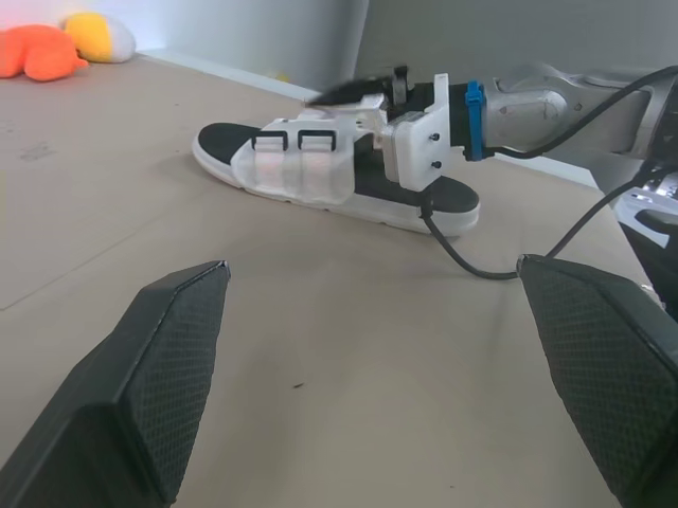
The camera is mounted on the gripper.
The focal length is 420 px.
viewer distance to the point at x=254, y=166 - 333 mm
the point at x=99, y=251 distance from lens - 262 mm
viewer distance to the point at x=650, y=305 - 67 mm
